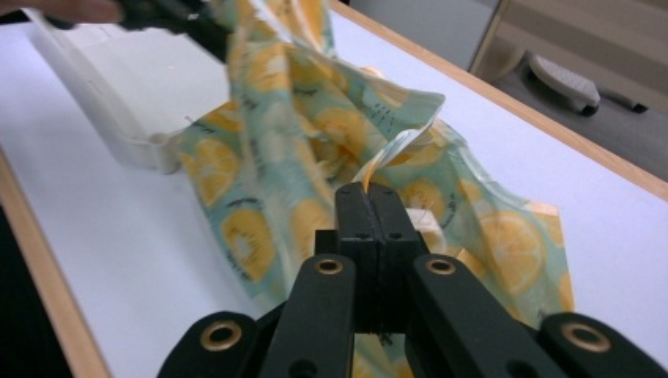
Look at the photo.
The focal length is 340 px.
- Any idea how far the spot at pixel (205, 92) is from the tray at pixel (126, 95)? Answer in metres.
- Approximately 0.082 m.
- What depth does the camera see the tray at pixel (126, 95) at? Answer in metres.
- Approximately 0.372 m.
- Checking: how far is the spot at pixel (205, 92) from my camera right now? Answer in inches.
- Approximately 15.5 in.
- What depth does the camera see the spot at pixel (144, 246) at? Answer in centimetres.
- Approximately 26.3 cm.
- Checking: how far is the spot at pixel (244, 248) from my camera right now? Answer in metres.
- Approximately 0.211 m.
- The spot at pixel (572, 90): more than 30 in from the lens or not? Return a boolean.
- True
